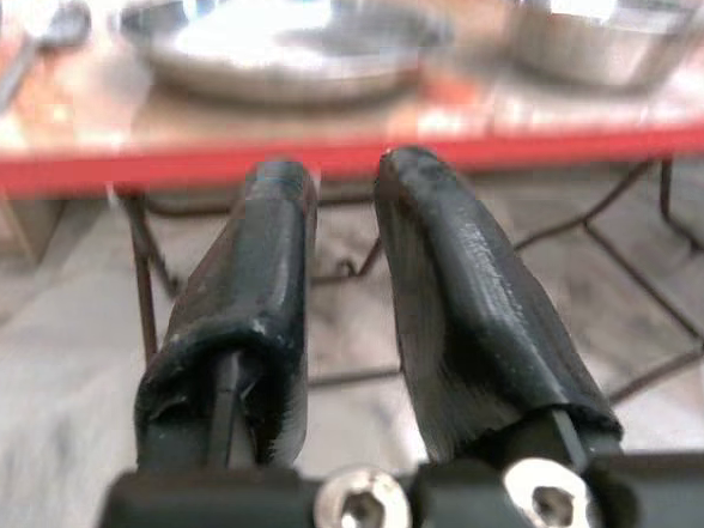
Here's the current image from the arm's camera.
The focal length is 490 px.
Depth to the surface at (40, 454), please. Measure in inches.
32.2 inches
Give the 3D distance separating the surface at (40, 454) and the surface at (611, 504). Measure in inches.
38.7 inches
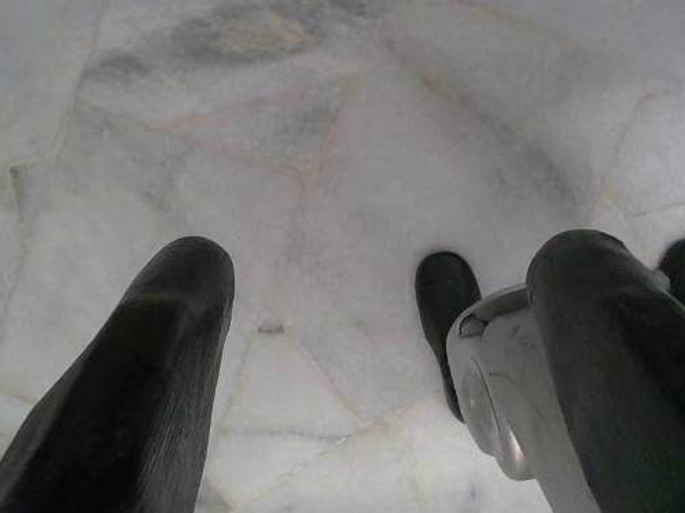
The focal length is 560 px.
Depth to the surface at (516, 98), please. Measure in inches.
23.6 inches
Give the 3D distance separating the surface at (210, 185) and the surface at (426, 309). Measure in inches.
10.9 inches
